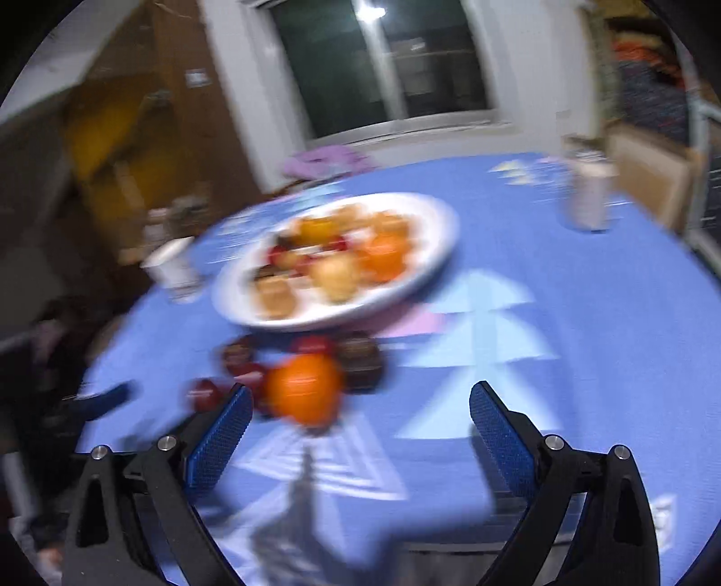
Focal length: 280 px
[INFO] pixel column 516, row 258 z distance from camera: 9.6 in
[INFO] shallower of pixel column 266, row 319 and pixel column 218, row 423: Pixel column 218, row 423
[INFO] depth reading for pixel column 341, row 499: 5.1 in
